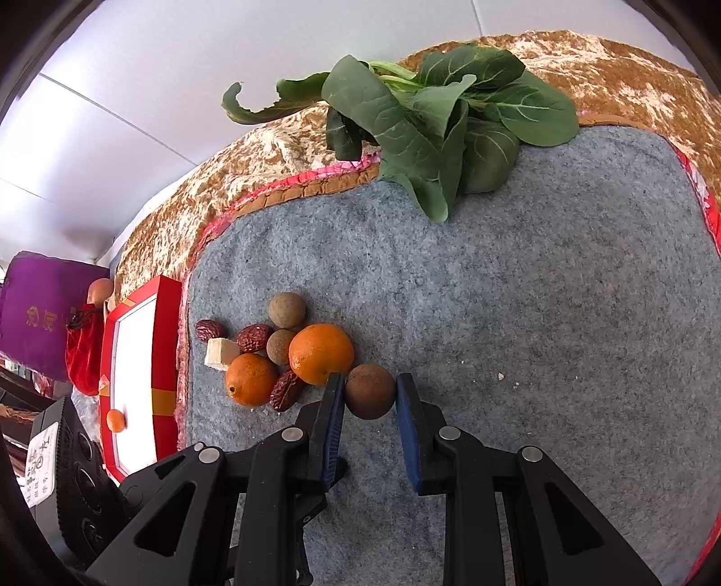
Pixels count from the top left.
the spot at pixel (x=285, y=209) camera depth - 17.5 centimetres.
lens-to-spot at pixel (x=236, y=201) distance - 20.4 centimetres.
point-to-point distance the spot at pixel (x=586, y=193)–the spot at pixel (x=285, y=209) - 18.1 centimetres.
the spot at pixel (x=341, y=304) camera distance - 15.5 centimetres.
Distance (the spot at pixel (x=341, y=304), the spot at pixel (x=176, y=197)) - 32.3 centimetres.
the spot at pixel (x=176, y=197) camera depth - 29.2 centimetres.
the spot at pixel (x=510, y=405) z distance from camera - 10.6 centimetres.
